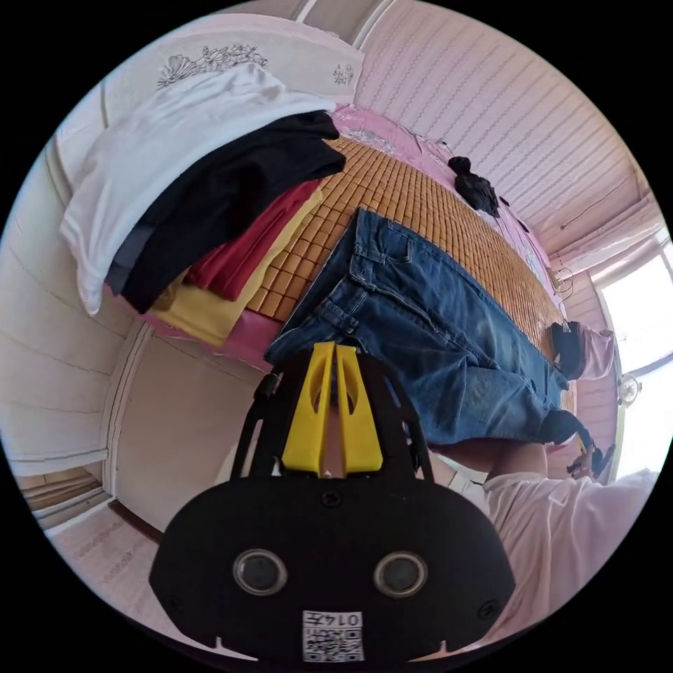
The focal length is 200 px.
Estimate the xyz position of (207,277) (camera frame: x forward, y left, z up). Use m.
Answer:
(0.203, 0.160, 0.080)

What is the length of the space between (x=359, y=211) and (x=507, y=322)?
569mm

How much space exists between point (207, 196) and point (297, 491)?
22.2cm

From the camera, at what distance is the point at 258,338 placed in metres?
0.318

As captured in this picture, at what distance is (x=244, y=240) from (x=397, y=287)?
278mm

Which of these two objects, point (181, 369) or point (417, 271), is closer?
point (417, 271)

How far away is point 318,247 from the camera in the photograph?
37.0cm

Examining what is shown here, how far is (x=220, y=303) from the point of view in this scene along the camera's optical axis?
25.4 centimetres

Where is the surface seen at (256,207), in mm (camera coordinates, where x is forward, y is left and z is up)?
(174, 89, 146)

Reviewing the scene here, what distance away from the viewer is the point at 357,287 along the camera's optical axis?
0.331 metres

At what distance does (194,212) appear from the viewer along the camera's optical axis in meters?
0.130

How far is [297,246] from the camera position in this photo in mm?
357

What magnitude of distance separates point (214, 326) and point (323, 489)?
284 mm

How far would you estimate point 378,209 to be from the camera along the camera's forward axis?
46.6cm

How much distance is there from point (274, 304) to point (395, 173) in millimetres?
724

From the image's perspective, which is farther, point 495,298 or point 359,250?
point 495,298

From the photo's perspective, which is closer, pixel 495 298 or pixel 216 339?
pixel 216 339

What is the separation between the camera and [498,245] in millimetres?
717

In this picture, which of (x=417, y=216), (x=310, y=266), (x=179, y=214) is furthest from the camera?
(x=417, y=216)

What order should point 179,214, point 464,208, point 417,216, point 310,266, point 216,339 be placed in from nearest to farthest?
point 179,214 → point 216,339 → point 310,266 → point 417,216 → point 464,208

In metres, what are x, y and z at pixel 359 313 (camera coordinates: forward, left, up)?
(0.321, -0.036, 0.048)

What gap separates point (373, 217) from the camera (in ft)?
1.341

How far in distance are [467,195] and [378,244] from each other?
3.083 ft
